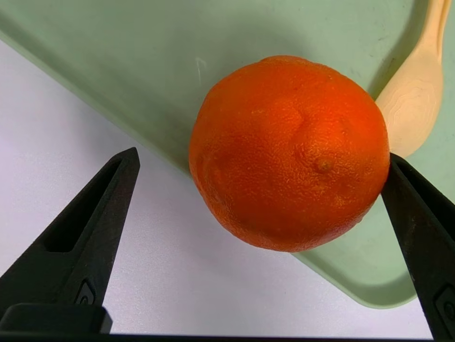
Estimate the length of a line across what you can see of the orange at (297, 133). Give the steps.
True span ≈ 6.3 cm
Opposite edges: (244, 241), (330, 68)
Apparent span = √((330 − 244)² + (241 − 68)²) = 193 px
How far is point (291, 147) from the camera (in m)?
0.084
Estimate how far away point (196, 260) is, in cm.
17.3
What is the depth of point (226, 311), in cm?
18.3
